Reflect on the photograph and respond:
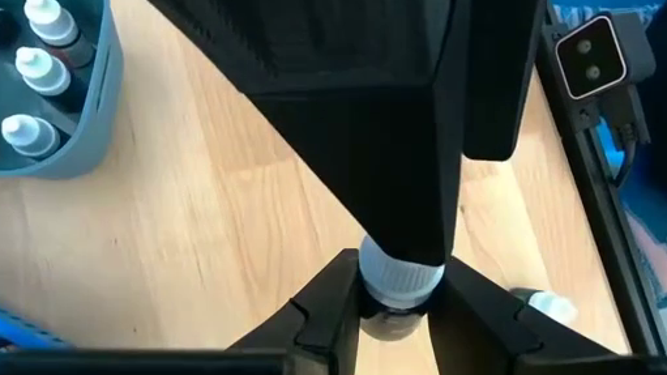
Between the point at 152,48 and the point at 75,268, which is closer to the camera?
the point at 75,268

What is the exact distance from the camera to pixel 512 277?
272 mm

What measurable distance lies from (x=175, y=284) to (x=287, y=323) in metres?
0.19

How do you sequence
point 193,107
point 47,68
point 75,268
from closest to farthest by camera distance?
point 47,68
point 75,268
point 193,107

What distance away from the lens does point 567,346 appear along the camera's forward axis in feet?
0.19

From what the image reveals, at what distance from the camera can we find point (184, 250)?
240mm

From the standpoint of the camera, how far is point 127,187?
9.50 inches

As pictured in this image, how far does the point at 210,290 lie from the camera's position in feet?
0.78

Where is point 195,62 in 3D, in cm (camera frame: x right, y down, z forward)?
(-8.5, -7.7, 26.4)

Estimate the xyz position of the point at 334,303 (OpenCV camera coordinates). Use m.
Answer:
(0.000, 0.020, 0.074)

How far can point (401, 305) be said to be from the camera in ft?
0.27

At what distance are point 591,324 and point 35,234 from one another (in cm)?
34.4

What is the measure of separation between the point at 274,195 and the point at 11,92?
0.15 metres

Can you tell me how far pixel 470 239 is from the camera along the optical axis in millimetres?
272

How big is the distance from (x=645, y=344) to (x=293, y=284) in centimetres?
24.8

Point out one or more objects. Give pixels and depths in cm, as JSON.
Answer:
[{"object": "small white-capped bottle", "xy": [397, 280], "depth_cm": 8.0}]

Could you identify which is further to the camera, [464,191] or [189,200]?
[464,191]

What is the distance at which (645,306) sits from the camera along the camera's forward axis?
28.8 centimetres
